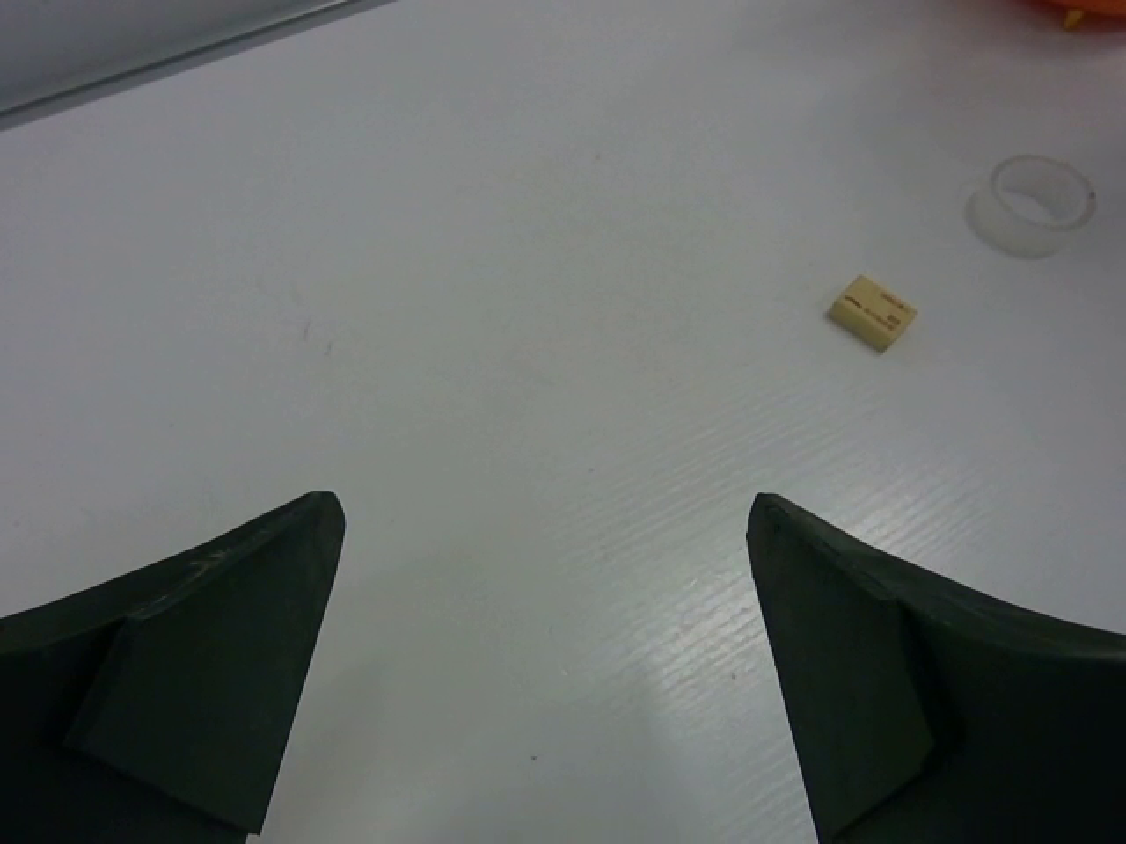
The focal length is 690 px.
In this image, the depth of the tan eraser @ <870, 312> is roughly 31.2 centimetres.
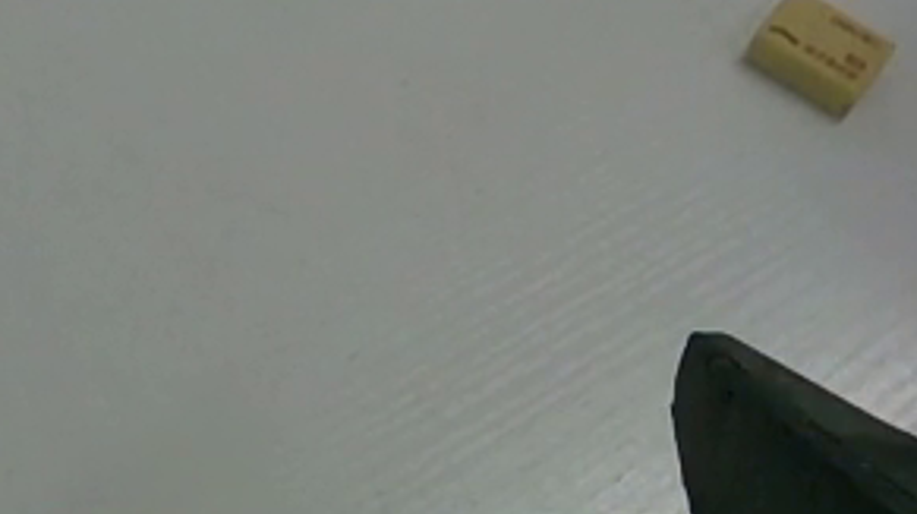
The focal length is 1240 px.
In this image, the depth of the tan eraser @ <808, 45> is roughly 32.7 centimetres.
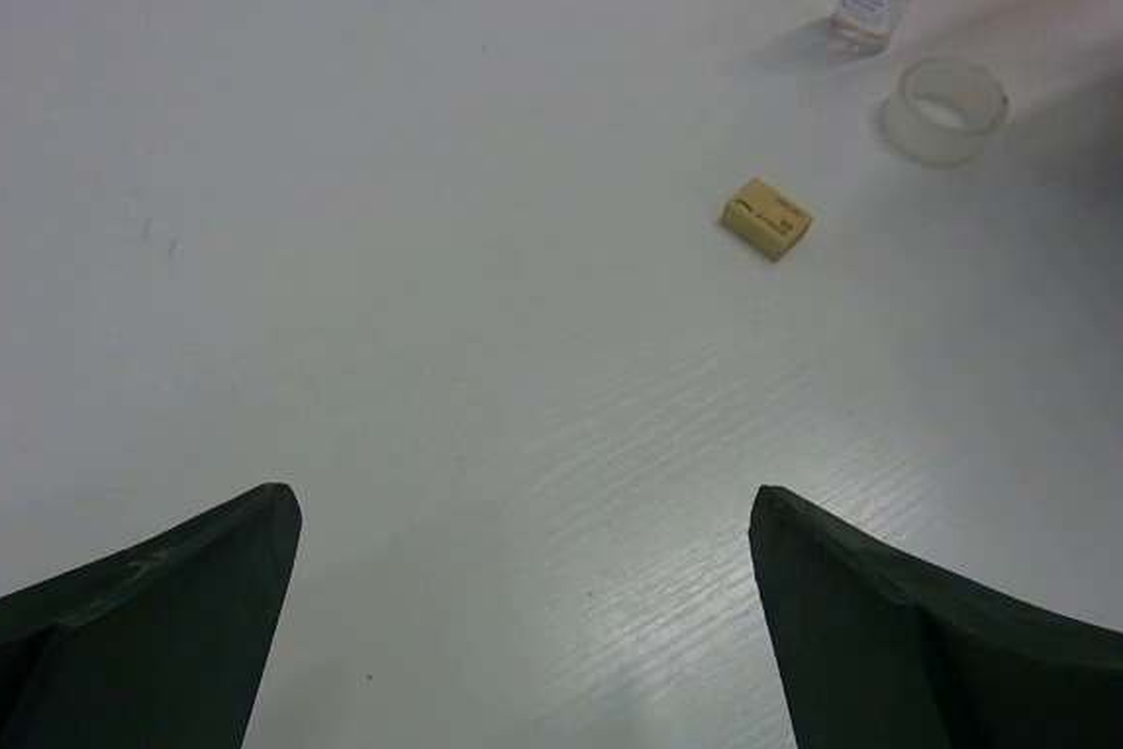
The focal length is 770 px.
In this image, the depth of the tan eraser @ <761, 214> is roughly 32.4 centimetres.
